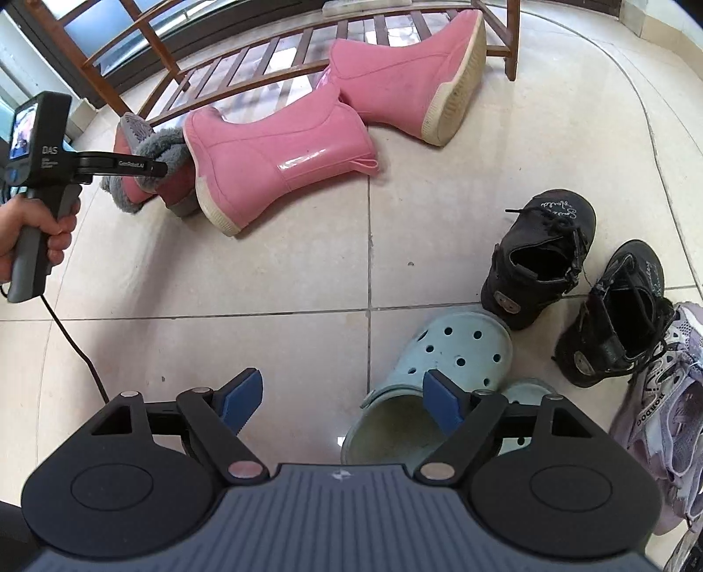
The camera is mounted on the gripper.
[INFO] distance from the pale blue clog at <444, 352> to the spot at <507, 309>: 63 millimeters
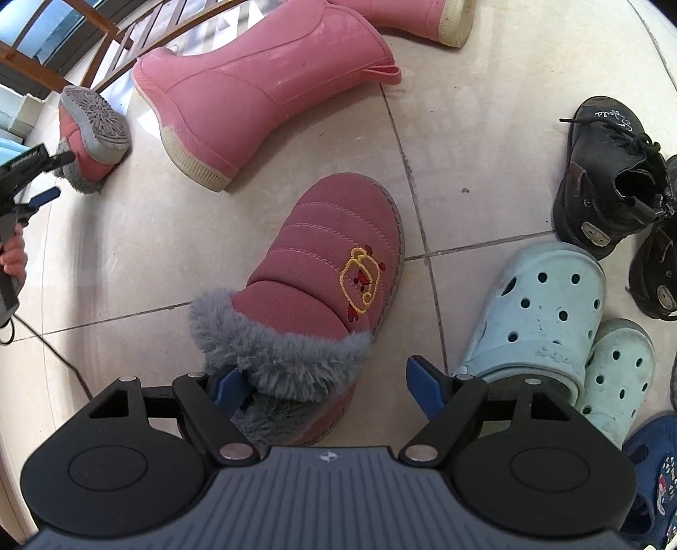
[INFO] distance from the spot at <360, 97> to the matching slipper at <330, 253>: 174 millimeters
